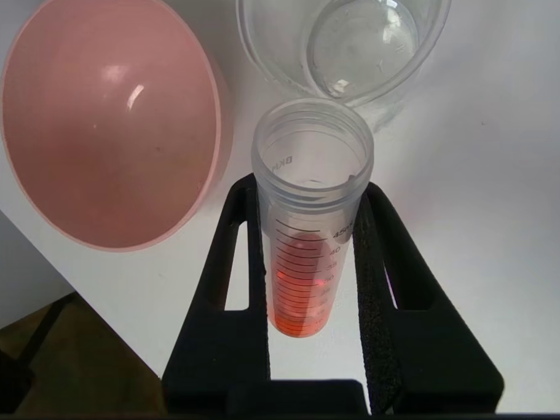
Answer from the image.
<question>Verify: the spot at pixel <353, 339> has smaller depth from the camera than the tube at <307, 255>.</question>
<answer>No.</answer>
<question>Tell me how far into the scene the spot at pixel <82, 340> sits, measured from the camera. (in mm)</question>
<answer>1298</answer>
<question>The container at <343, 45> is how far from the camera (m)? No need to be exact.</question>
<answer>0.25</answer>
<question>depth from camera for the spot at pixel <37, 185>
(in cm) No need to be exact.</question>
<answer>25</answer>
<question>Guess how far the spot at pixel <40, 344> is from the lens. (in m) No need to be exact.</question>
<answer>1.29</answer>
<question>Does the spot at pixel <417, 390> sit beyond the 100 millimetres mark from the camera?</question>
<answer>No.</answer>
